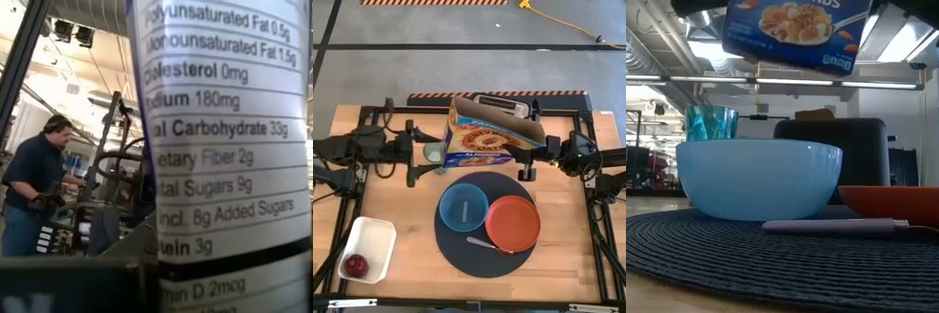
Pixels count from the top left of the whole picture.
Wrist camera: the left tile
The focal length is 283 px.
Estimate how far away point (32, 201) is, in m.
2.028
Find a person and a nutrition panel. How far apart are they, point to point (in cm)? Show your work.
Person: pixel (31, 196), depth ≈ 203.4 cm
Nutrition panel: pixel (223, 138), depth ≈ 5.8 cm
Gap in the image plane ≈ 112.0 cm
Depth gap = 203.4 − 5.8 = 197.6 cm
Straight-line distance = √(gap in the image plane² + depth gap²) = √(112.0² + 197.6²) = 227.1 cm
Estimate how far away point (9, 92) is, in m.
0.603
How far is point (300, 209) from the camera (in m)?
0.061
